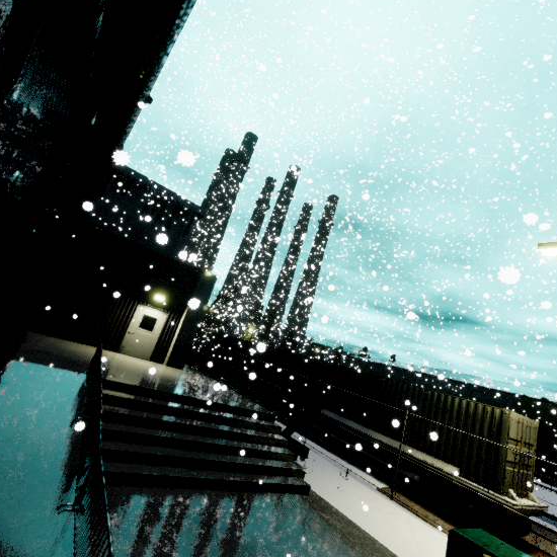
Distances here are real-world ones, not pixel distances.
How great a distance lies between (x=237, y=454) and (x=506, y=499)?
8499mm

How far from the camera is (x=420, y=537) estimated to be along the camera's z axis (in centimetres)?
974

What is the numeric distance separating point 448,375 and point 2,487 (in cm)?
5337

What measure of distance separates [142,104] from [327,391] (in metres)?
16.1

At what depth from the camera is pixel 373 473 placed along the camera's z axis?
14.4 m

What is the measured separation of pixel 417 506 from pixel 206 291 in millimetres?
12940

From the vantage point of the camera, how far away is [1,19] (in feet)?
8.80

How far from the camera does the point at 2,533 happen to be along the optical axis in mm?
4192

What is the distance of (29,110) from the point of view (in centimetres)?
636

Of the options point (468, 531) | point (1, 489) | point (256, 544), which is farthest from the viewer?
point (468, 531)

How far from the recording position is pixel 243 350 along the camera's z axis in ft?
86.6

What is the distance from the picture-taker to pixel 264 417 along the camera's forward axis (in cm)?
1200

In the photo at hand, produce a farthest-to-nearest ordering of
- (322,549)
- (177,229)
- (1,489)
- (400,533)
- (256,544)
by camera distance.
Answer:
1. (177,229)
2. (400,533)
3. (322,549)
4. (256,544)
5. (1,489)

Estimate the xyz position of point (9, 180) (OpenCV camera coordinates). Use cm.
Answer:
(-491, -181, 587)

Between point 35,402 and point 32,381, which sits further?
point 32,381

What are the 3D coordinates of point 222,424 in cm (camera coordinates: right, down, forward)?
(-179, 461, 1053)

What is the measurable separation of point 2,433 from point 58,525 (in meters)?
2.12

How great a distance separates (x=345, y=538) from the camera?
7940 mm

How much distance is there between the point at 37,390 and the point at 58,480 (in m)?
2.78

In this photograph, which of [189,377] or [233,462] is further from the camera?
[189,377]

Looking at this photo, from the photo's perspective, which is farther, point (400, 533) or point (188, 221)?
point (188, 221)

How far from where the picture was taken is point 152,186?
30.8 meters

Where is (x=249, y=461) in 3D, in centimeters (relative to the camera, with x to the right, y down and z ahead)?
(-84, 522, 958)
